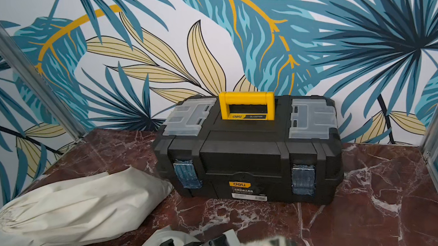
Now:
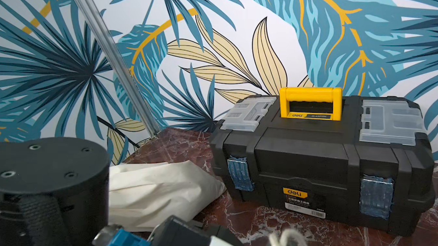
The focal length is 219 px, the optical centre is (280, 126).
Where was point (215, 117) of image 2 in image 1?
[153, 116]
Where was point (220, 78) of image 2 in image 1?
[155, 77]
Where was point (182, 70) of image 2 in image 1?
[108, 68]
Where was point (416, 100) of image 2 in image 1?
[334, 96]
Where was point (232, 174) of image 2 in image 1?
[180, 176]
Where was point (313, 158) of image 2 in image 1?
[253, 156]
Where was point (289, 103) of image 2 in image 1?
[228, 106]
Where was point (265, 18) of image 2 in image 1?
[198, 21]
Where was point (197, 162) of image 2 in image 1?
[139, 165]
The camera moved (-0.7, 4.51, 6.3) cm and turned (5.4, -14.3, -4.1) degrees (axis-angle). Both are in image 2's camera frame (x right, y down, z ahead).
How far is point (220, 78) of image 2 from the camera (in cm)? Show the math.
Match in image 1: (155, 77)
Lens distortion: small
Corrected for the turn = (155, 77) rotated by (-5.4, 14.3, 4.1) degrees = (224, 96)
Disparity in y = 96 - 78 = 18 px
Pixels from centre = 96 - 126 = -30 px
Depth = (focal length * move down - pixels from centre * move ahead) / disparity = (219 * 4.51 - (-30) * 6.3) / 18 = (987.69 - (-189)) / 18 = 1176.69 / 18 = 65.4 cm
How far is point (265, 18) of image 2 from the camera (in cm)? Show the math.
Match in image 1: (198, 21)
Lens distortion: small, but non-square pixels can throw off triangulation
Depth by eye: about 52.4 cm
